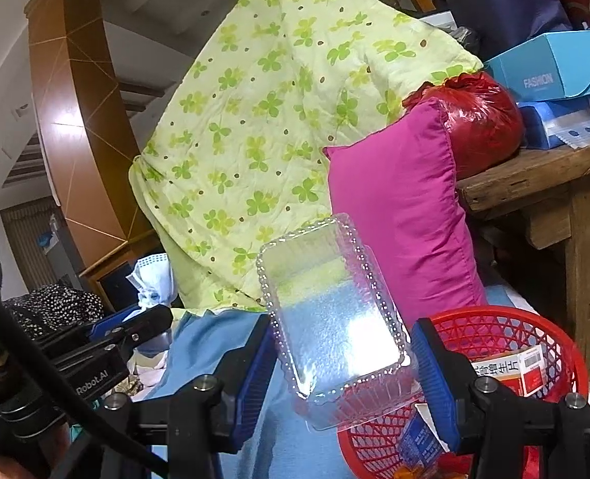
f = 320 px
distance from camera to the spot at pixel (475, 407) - 6.6 cm.
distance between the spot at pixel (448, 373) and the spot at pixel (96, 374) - 15.9 cm.
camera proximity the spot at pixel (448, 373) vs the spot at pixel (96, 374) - The spot at pixel (448, 373).
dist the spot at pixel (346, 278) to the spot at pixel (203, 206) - 123.9 cm.
